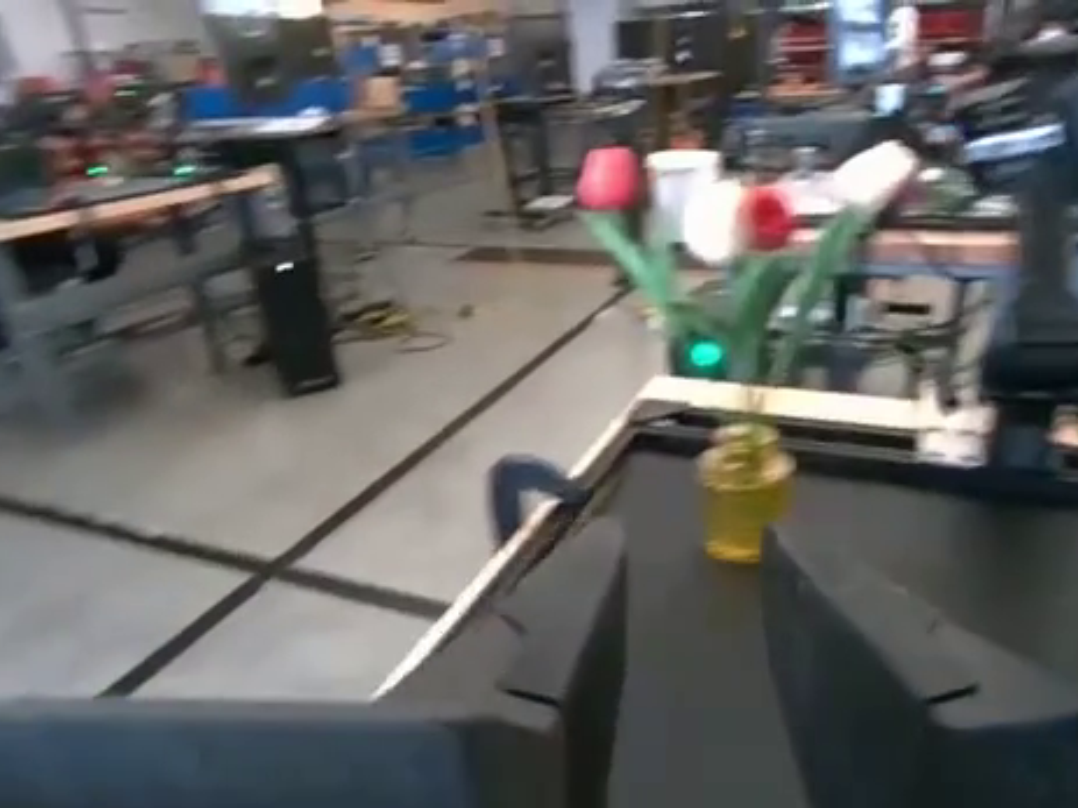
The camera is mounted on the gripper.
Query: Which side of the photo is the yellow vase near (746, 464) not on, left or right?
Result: left
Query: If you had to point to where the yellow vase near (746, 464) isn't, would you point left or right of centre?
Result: left
